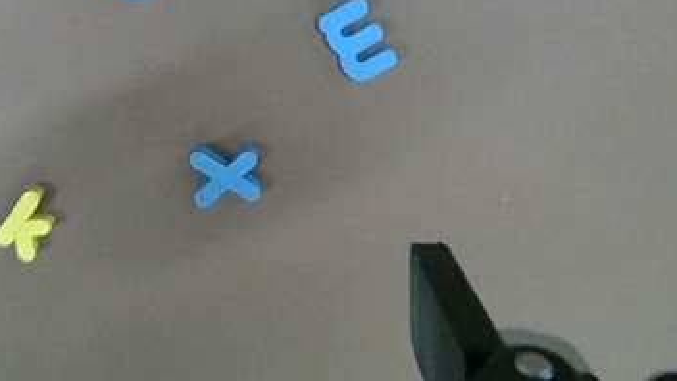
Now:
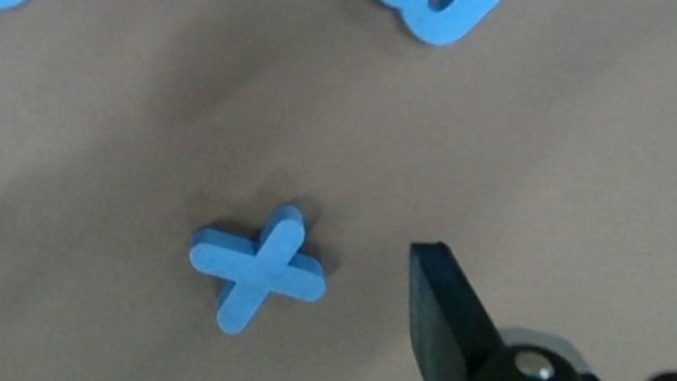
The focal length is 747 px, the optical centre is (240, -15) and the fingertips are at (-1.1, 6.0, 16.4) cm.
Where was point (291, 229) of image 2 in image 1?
[249, 158]
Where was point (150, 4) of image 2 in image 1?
[208, 16]
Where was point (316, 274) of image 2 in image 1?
[256, 186]
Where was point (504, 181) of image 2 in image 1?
[374, 163]
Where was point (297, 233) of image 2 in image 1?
[252, 161]
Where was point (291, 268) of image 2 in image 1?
[243, 179]
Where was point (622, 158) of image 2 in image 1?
[442, 168]
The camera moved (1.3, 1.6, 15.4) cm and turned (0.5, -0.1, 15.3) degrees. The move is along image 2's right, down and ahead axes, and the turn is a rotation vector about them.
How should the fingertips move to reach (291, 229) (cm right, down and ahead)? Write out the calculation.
In image 1: (249, 158)
Lens distortion: small
Corrected for the turn = (249, 158) rotated by (-0.5, 0.1, -15.3) degrees = (297, 156)
Parallax in y = 156 − 229 = -73 px
Pixels from centre = 156 − (-15) = 171 px
Depth = (focal length × move down − pixels from centre × move ahead) ÷ parallax = (747 × 1.6 − 171 × 15.4) ÷ (-73) = (1195.2 − 2633.4) ÷ (-73) = -1438.2 ÷ (-73) = 19.7 cm
Right of the camera = (x − centre x) × depth ÷ focal length = (291 − 240) × 19.7 ÷ 747 = 1.3 cm
Down from the camera = (y − centre y) × depth ÷ focal length = (229 − (-15)) × 19.7 ÷ 747 = 6.4 cm
Offset = (right, down, depth) − fingertips = (1.3, 6.4, 19.7) − (-1.1, 6.0, 16.4) = (2.4, 0.4, 3.3) cm
If I closed now, would that point be between the fingertips? no
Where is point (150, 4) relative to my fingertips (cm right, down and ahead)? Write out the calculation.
In image 1: (208, 16)
Lens distortion: small
Corrected for the turn = (208, 16) rotated by (-0.5, 0.1, -15.3) degrees = (219, 30)
Parallax in x = 219 − 150 = 69 px
Pixels from centre = 219 − 240 = -21 px
Depth = (focal length × move right − pixels from centre × move ahead) ÷ parallax = (747 × 1.3 − (-21) × 15.4) ÷ 69 = (971.1 − (-323.4)) ÷ 69 = 1294.5 ÷ 69 = 18.8 cm
Right of the camera = (x − centre x) × depth ÷ focal length = (150 − 240) × 18.8 ÷ 747 = -2.3 cm
Down from the camera = (y − centre y) × depth ÷ focal length = (4 − (-15)) × 18.8 ÷ 747 = 0.5 cm
Offset = (right, down, depth) − fingertips = (-2.3, 0.5, 18.8) − (-1.1, 6.0, 16.4) = (-1.2, -5.5, 2.4) cm
If I closed now, would that point be between the fingertips? no
